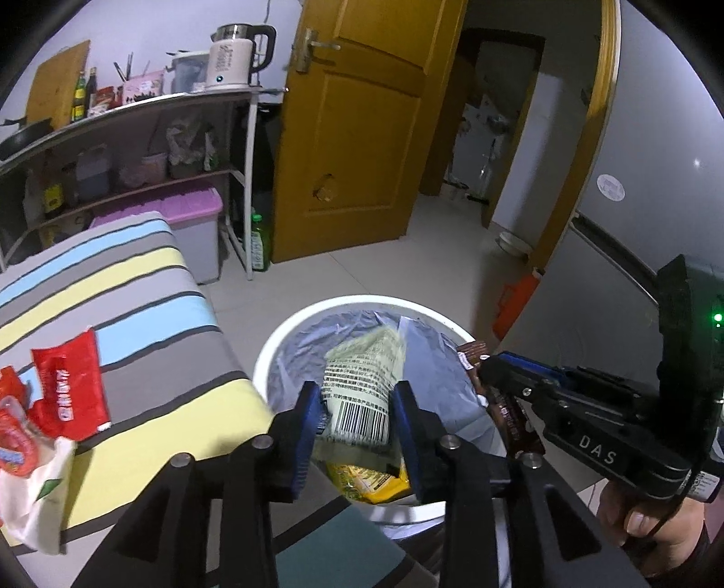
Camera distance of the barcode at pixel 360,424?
10.9 centimeters
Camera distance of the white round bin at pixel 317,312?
29.2 centimeters
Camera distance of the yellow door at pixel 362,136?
98.7 centimeters
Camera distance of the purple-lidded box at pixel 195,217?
75.8 centimeters
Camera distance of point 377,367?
13.1 centimeters
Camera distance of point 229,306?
92.6 centimeters
